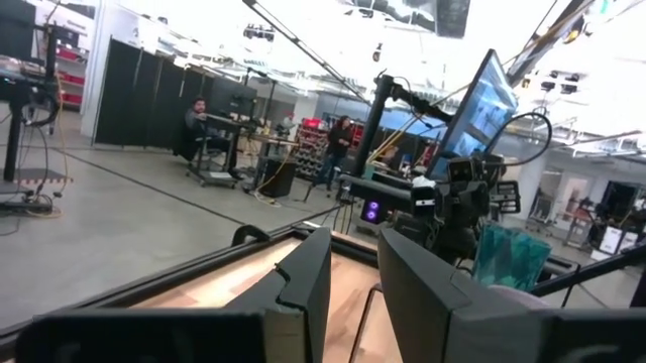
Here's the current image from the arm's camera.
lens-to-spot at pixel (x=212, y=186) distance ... 4.1 m
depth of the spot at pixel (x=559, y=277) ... 0.7 m
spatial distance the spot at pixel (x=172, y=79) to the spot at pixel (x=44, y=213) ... 3.2 m
